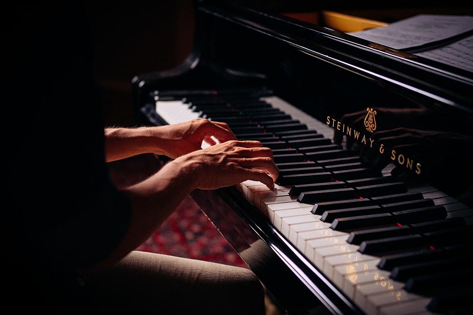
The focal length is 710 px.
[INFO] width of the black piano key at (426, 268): 0.012m
